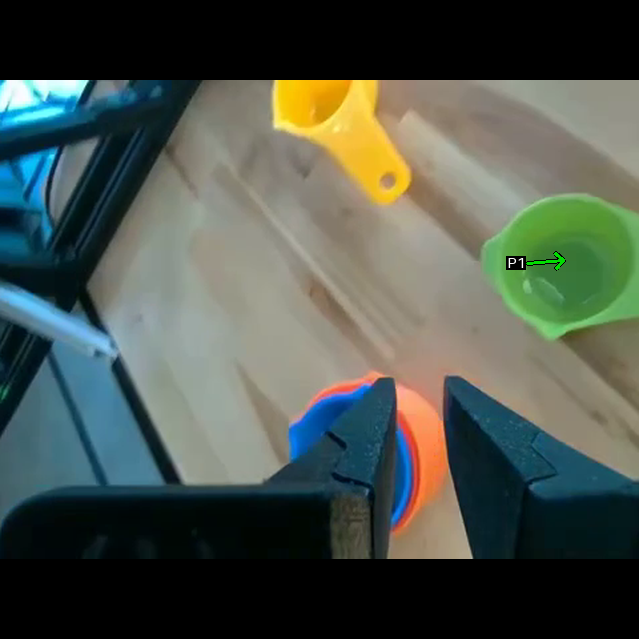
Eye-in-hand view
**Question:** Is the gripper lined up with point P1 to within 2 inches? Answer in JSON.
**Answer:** {"answer": false}

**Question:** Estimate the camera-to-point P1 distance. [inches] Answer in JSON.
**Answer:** {"answer_in": 9.3}

